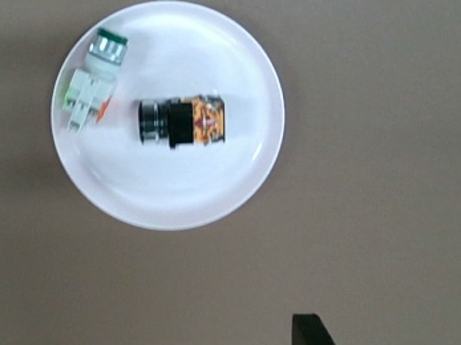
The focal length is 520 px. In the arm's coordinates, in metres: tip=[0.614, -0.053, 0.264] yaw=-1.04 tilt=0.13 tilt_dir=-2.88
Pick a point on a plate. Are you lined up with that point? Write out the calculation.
Plate: at (187, 49)
Going straight down, the gripper lands at: (167, 142)
Error right in the image ≈ 0.016 m
Error up in the image ≈ 0.069 m
Image right, in the arm's axes = (cos(yaw), sin(yaw)) = (cos(-1.04), sin(-1.04)) = (0.506, -0.862)
Image up, in the arm's axes = (-sin(yaw), cos(yaw)) = (0.862, 0.506)
Move = error right · image right + error up · image up = 0.016 · (0.506, -0.862) + 0.069 · (0.862, 0.506) = (0.068, 0.021) m
Goal = tip + move = (0.614, -0.053) + (0.068, 0.021) = (0.682, -0.032) m
Distance to move = √(0.068² + 0.021²) = 0.071 m
Lined up (within 0.02 m)? 0.071 ≥ 0.02, so no
